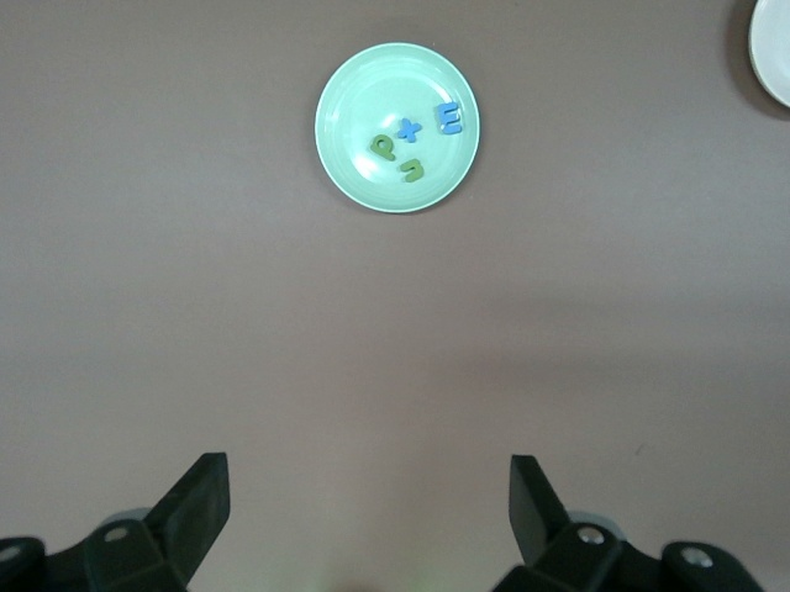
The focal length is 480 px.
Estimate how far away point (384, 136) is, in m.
0.597
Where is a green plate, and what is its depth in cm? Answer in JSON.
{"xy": [396, 116], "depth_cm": 59.5}
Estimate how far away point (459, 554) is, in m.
0.680
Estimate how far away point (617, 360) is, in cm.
63.8
